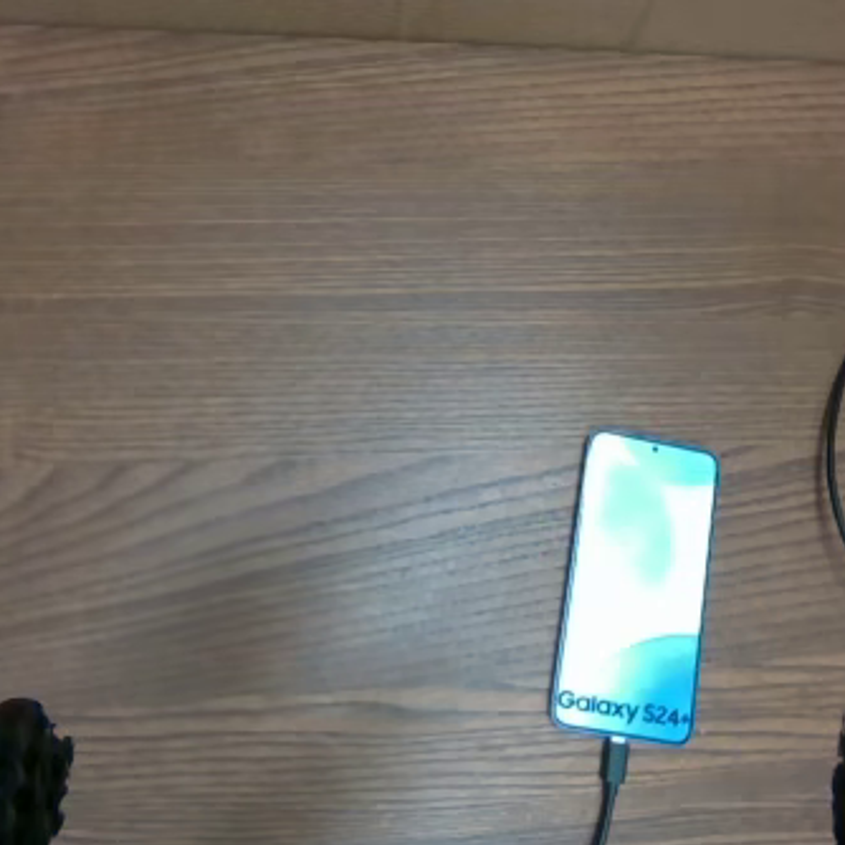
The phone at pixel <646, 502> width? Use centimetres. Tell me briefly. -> 7.6cm or so.
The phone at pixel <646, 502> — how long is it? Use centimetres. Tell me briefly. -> Around 15.7cm long.
